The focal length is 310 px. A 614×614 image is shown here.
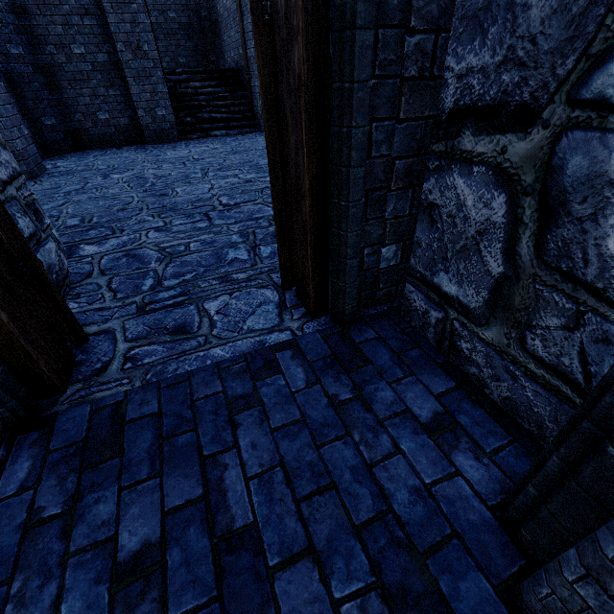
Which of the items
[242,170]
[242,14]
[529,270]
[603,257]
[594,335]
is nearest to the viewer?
[603,257]

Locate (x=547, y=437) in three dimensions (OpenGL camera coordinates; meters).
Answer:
(1.17, -0.64, -1.50)

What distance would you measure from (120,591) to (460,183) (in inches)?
90.8

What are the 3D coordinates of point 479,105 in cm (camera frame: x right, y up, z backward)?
(77, 90, -137)

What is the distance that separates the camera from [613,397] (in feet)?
2.55

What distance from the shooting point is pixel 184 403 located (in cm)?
183

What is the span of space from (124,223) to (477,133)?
172 inches

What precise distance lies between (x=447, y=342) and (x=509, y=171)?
105cm

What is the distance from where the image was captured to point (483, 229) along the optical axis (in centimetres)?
152

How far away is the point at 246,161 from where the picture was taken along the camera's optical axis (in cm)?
705

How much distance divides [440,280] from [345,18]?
4.53 feet

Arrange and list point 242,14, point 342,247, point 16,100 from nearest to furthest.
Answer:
point 342,247
point 16,100
point 242,14

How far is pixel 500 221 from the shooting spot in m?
1.43

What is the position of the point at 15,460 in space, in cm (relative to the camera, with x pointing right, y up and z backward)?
(-151, -80, -159)

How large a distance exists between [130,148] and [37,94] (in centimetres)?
227

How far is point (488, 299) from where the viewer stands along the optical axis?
5.26 ft

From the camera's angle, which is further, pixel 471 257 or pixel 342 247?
pixel 342 247

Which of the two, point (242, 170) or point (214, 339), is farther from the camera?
point (242, 170)

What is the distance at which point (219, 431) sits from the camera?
65.8 inches

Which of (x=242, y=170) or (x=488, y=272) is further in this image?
(x=242, y=170)

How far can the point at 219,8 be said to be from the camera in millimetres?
12141

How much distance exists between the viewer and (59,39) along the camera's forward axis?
794cm

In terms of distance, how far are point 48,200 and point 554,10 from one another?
6.85m
